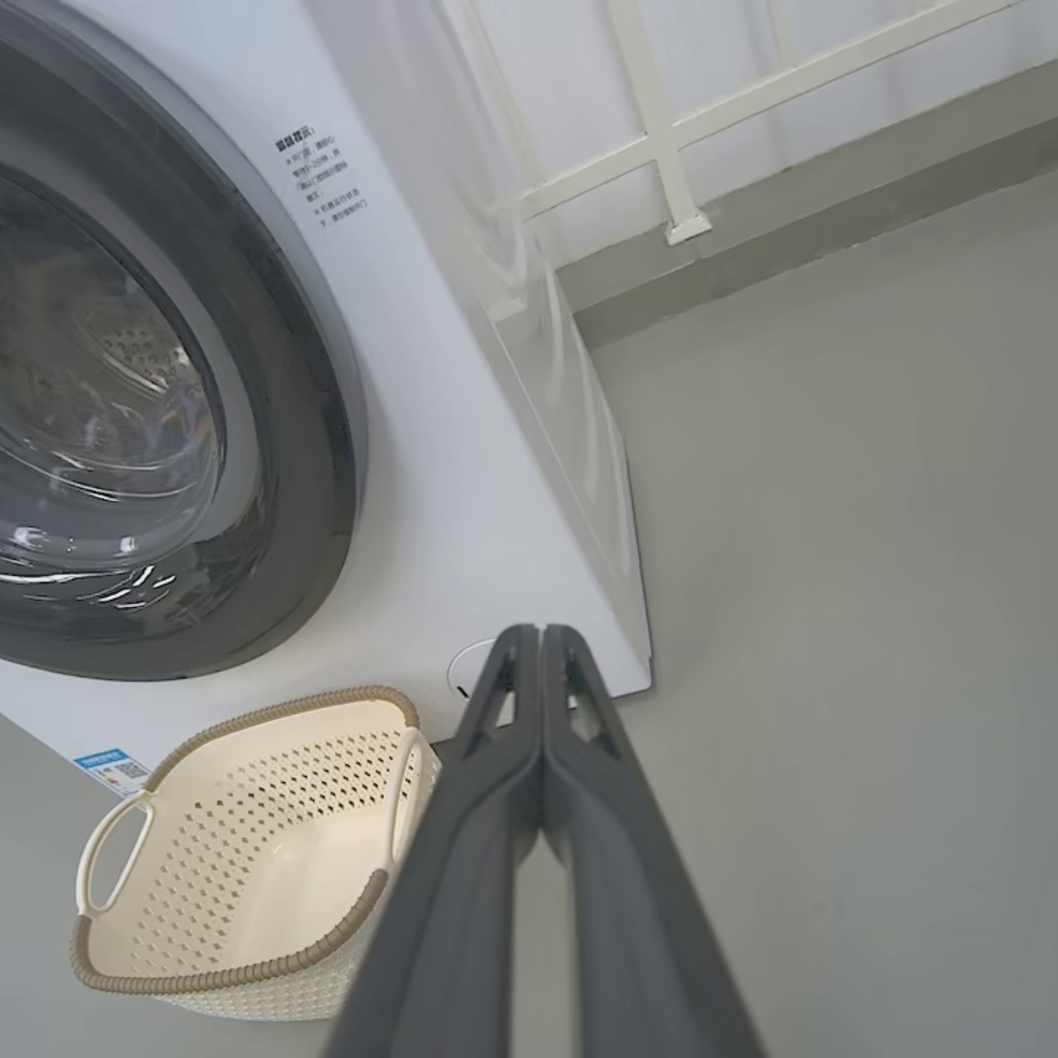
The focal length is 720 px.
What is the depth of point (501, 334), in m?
0.466
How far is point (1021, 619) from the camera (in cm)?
51.1
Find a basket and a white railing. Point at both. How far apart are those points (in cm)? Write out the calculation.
Basket: at (228, 930), depth ≈ 61.4 cm
White railing: at (672, 130), depth ≈ 103.6 cm
Gap across the image ≈ 103.9 cm
Depth gap = 103.6 - 61.4 = 42.2 cm
Straight-line distance = √(gap across the image² + depth gap²) = √(103.9² + 42.2²) = 112.1 cm
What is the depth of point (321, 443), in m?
0.409
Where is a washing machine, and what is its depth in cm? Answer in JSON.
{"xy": [78, 318], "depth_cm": 43.8}
